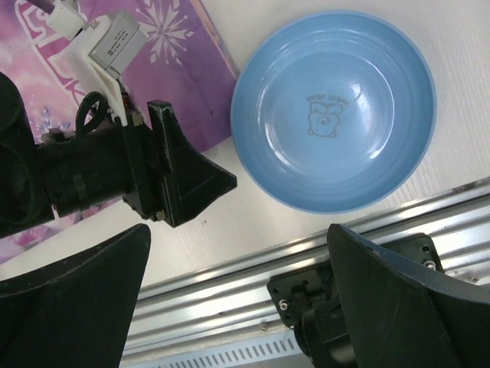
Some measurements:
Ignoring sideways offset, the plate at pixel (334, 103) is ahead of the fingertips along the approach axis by 189 mm.
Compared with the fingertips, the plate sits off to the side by 98 mm right.
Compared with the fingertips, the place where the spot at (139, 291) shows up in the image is lower.
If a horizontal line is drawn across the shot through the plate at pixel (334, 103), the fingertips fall below it.
